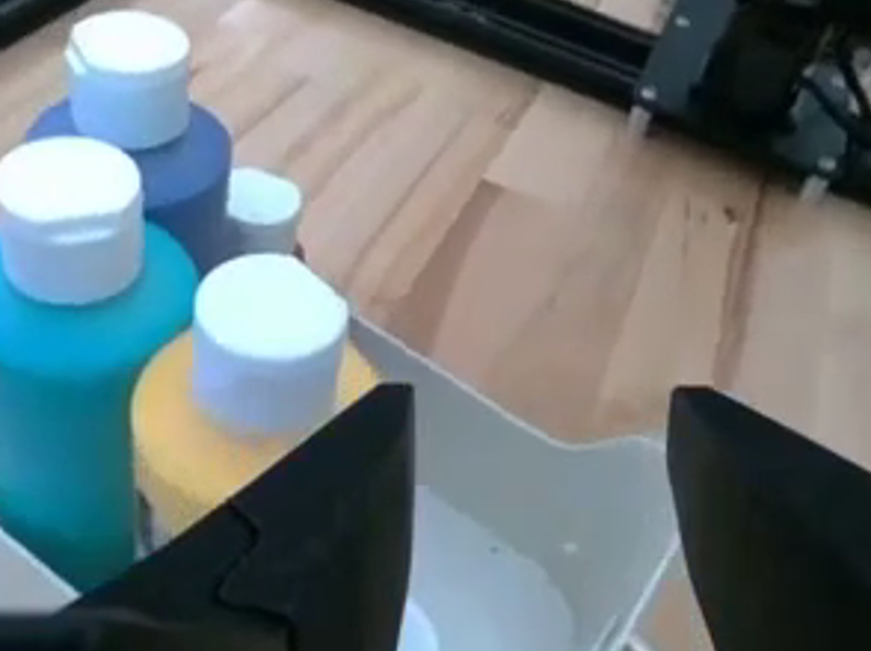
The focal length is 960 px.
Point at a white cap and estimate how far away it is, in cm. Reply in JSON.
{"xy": [69, 184], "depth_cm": 18.1}
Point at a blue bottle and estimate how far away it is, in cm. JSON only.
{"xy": [75, 285], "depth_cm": 18.5}
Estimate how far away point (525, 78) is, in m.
0.575
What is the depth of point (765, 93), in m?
0.539
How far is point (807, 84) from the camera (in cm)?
54.6
